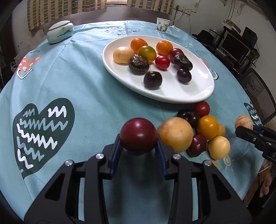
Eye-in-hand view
Straight-line distance, the dark red plum seen at (138, 130) to the white plate seen at (172, 99) (inches)? Approximately 2.7 inches
By how much does the camera's distance to pixel (80, 141) exceed its distance to the dark red plum seen at (138, 130) (inches)? Approximately 0.9 inches
How long would a straight line from the paper cup seen at (162, 25) to the round blue tablecloth seen at (77, 86) be (inches)? Approximately 19.7 inches
What depth would a depth sensor at the camera report for pixel (177, 143) (inches)? Approximately 4.2 inches
does the round blue tablecloth seen at (77, 86) exceed 9.4 inches in distance from the camera No
Estimate the camera's range to the paper cup seen at (162, 25). (in inches) Approximately 15.6 inches
Find the depth of pixel (213, 57). (in inches) Approximately 13.2 inches
